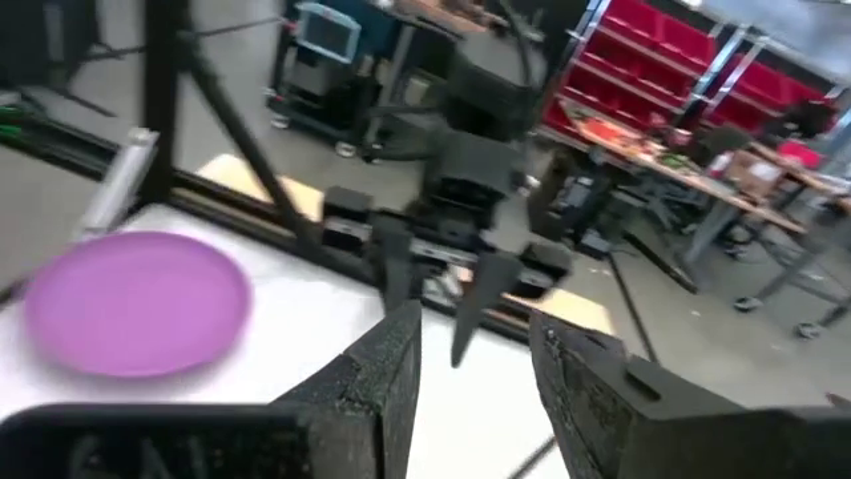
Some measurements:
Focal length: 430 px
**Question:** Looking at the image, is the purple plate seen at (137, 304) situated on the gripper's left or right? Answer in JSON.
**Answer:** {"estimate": "left"}

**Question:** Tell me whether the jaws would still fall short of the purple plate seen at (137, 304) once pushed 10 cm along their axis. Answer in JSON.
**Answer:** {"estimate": true}

